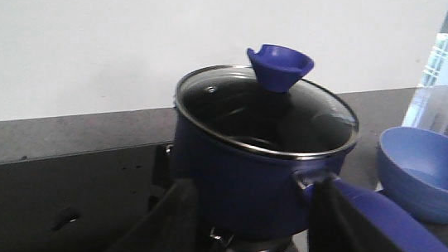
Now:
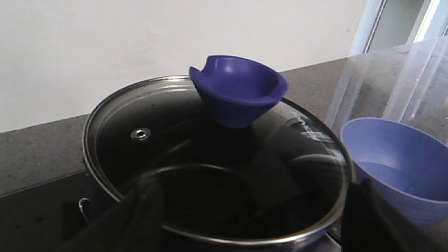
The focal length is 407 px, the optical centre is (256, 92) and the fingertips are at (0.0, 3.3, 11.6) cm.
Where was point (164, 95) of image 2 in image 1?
[232, 78]
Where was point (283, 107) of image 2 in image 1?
[313, 87]
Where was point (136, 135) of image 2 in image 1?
[207, 89]
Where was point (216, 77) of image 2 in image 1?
[266, 57]
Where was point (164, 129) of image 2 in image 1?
[227, 97]
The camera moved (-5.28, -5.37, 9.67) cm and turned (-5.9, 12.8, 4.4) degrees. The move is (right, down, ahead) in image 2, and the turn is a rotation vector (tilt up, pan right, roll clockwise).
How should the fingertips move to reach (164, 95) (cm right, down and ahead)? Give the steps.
Same point in image 1: (232, 78)
Lens distortion: small
With the camera's turn undone = (232, 78) rotated by (5.9, -12.8, -4.4) degrees = (135, 40)
Disparity in y = 40 - 95 = -55 px
Pixels from centre = 40 - 92 = -52 px
Depth = (focal length * move down - pixels from centre * move ahead) / disparity = (407 * (-5.37) - (-52) * 9.67) / (-55) = (-2185.59 - (-502.84)) / (-55) = -1682.75 / (-55) = 30.6 cm
Right of the camera = (x - centre x) * depth / focal length = (164 - 256) * 30.6 / 407 = -6.9 cm
Down from the camera = (y - centre y) * depth / focal length = (95 - 92) * 30.6 / 407 = 0.2 cm
From the fingertips = (right, down, depth) - fingertips = (-6.9, 0.2, 30.6) - (0.0, 3.3, 11.6) = (-6.9, -3.1, 19.0) cm
Is that point where the fingertips would close? no
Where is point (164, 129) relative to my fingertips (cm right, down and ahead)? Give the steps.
Same point in image 1: (227, 97)
Lens distortion: small
With the camera's turn undone = (227, 97) rotated by (5.9, -12.8, -4.4) degrees = (131, 60)
Disparity in y = 60 - 129 = -69 px
Pixels from centre = 60 - 92 = -32 px
Depth = (focal length * move down - pixels from centre * move ahead) / disparity = (407 * (-5.37) - (-32) * 9.67) / (-69) = (-2185.59 - (-309.44)) / (-69) = -1876.15 / (-69) = 27.2 cm
Right of the camera = (x - centre x) * depth / focal length = (164 - 256) * 27.2 / 407 = -6.1 cm
Down from the camera = (y - centre y) * depth / focal length = (129 - 92) * 27.2 / 407 = 2.5 cm
From the fingertips = (right, down, depth) - fingertips = (-6.1, 2.5, 27.2) - (0.0, 3.3, 11.6) = (-6.1, -0.8, 15.6) cm
Is that point where the fingertips would close? no
